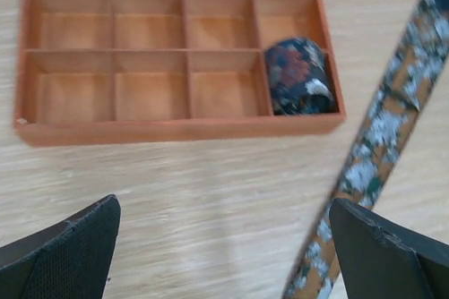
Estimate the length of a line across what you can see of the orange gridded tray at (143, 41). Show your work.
Physical span ≈ 34.0 cm
Opposite edges: (19, 46), (331, 46)
Apparent span = 331 - 19 = 312 px
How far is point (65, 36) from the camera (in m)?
0.412
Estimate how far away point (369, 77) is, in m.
0.477
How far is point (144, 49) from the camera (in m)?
0.376
